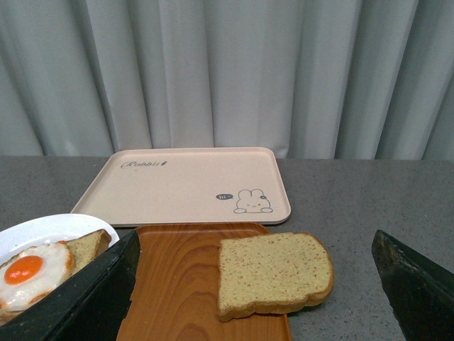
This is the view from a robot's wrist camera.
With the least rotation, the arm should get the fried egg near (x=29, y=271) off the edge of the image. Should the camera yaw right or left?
right
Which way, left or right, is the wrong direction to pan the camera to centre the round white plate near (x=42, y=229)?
right
